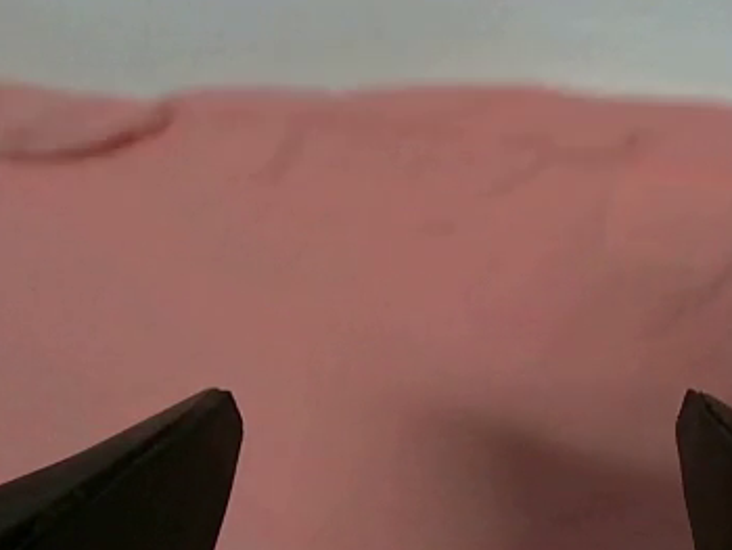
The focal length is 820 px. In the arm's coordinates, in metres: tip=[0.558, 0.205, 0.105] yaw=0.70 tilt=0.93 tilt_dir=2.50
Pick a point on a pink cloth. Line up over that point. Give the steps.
Pink cloth: at (461, 298)
Spot straight below the gripper: (560, 380)
Error right in the image ~ -0.030 m
Error up in the image ~ 0.024 m
Image right, in the arm's axes = (cos(yaw), sin(yaw)) = (cos(0.70), sin(0.70)) = (0.765, 0.644)
Image up, in the arm's axes = (-sin(yaw), cos(yaw)) = (-0.644, 0.765)
Move = error right * image right + error up * image up = -0.030 * (0.765, 0.644) + 0.024 * (-0.644, 0.765) = (-0.038, -0.001) m
Target = tip + move = (0.558, 0.205) + (-0.038, -0.001) = (0.520, 0.204) m
Length of the move = sqrt((-0.038)**2 + (-0.001)**2) = 0.038 m
Lined up already (within 0.02 m)? 0.038 >= 0.02, so no
